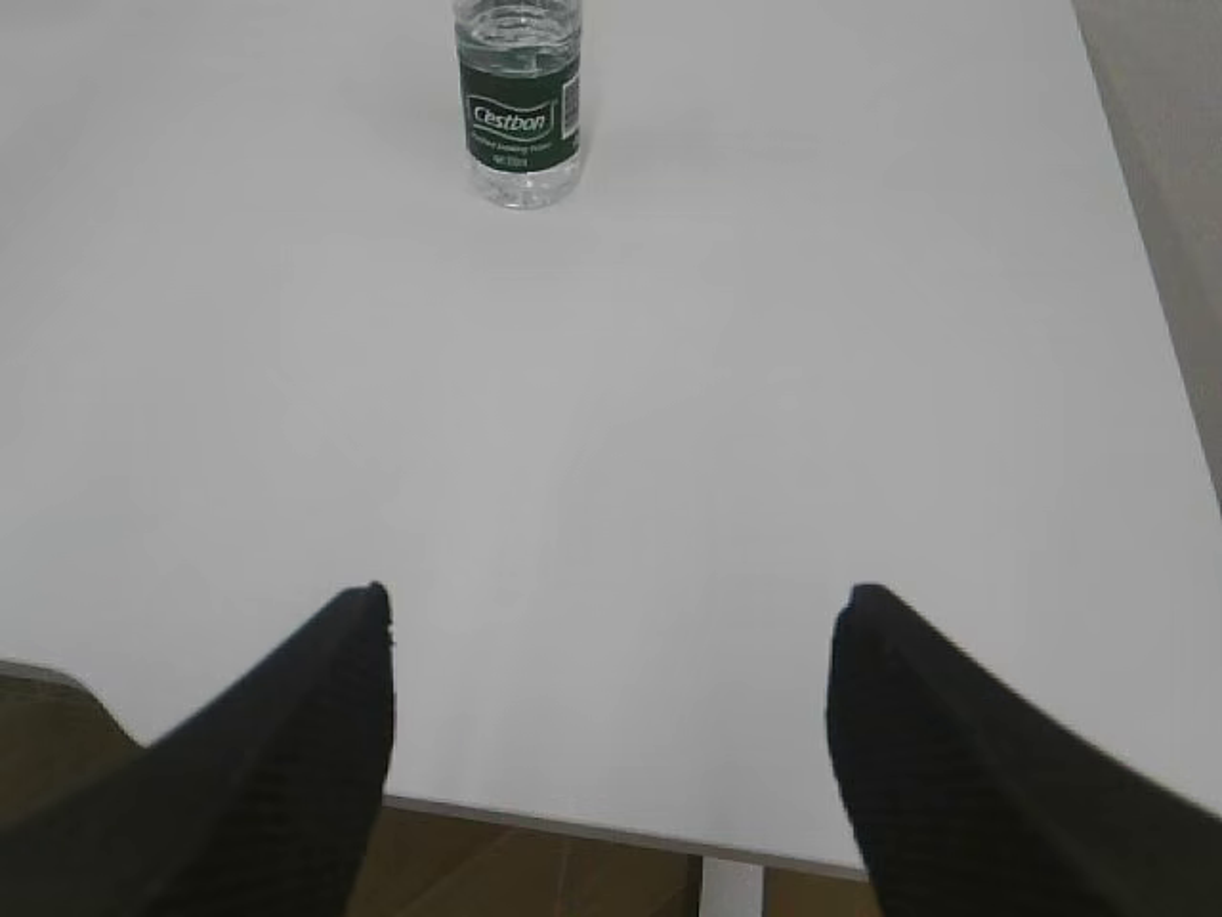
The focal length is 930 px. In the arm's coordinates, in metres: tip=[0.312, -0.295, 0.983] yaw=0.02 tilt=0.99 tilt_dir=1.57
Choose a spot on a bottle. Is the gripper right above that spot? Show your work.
Bottle: pixel (520, 104)
Going straight down, the gripper lands at: (568, 863)
Gap right in the image ≈ -0.028 m
Gap up in the image ≈ 0.322 m
Image right, in the arm's axes = (cos(yaw), sin(yaw)) = (cos(0.02), sin(0.02)) = (1.000, 0.020)
Image up, in the arm's axes = (-sin(yaw), cos(yaw)) = (-0.020, 1.000)
Move = gap right * image right + gap up * image up = -0.028 * (1.000, 0.020) + 0.322 * (-0.020, 1.000) = (-0.034, 0.321) m
Goal = tip + move = (0.312, -0.295) + (-0.034, 0.321) = (0.278, 0.026) m
Distance to move = sqrt((-0.034)^2 + 0.321^2) = 0.323 m
Lined up (within 0.02 m)? 0.323 >= 0.02, so no
